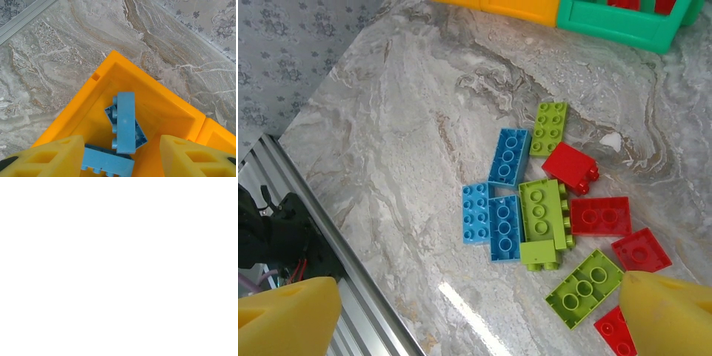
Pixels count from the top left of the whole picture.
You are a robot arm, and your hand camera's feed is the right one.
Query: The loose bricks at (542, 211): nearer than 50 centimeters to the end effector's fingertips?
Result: yes
